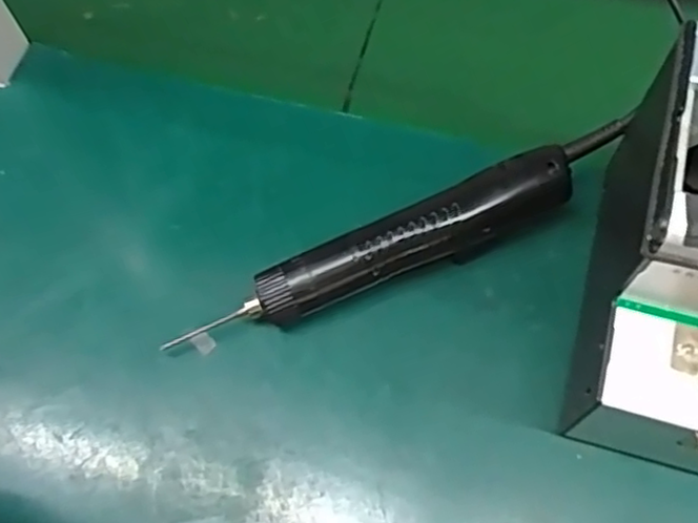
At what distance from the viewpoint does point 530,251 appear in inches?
17.58

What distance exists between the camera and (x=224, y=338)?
1.423 feet

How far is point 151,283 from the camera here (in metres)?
0.450

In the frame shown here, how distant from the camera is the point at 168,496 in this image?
1.302 feet

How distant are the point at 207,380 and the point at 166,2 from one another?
311mm

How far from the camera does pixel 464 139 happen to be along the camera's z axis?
1.600 ft

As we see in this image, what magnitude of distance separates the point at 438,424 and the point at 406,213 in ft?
0.410

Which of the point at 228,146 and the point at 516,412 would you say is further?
the point at 228,146

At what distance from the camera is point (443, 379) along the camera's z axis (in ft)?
1.381

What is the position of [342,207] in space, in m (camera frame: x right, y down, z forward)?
(-0.004, -0.035, 0.455)

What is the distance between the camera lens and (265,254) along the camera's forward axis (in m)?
0.450

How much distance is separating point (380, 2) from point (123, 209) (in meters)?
0.256

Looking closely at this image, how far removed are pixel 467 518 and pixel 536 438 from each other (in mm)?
59

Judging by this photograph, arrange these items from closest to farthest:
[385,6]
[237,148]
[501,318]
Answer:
1. [501,318]
2. [237,148]
3. [385,6]

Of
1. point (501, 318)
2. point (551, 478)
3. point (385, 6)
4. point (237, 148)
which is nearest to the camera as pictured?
point (551, 478)

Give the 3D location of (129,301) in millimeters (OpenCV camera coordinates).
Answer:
(-137, 25, 448)

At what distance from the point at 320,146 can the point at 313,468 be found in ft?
0.677

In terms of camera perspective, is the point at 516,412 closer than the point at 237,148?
Yes

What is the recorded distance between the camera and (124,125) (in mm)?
496

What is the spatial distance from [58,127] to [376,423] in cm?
30.1

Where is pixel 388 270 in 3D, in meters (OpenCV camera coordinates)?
(0.023, 0.005, 0.420)

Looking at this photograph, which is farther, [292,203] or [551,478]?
[292,203]

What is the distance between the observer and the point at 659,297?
34.1cm
